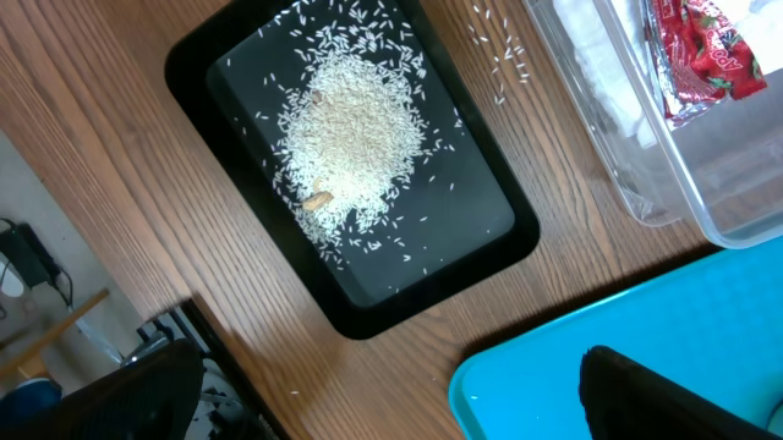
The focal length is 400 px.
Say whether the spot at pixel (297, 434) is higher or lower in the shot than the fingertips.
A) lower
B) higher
A) lower
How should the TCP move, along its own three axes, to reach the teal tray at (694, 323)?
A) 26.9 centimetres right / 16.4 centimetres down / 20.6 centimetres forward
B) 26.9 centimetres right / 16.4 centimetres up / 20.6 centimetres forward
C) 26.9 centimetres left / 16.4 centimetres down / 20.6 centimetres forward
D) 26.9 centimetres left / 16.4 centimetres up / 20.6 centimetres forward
A) 26.9 centimetres right / 16.4 centimetres down / 20.6 centimetres forward
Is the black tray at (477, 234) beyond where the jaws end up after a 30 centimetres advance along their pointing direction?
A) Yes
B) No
B) No
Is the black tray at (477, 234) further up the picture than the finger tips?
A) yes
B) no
A) yes
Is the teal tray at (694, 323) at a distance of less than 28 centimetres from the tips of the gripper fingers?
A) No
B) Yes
A) No
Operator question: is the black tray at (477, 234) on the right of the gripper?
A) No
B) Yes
B) Yes
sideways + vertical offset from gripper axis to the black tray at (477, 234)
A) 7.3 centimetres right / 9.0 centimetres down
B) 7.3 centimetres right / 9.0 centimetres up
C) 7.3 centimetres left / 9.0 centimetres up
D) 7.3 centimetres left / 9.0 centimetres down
A) 7.3 centimetres right / 9.0 centimetres down
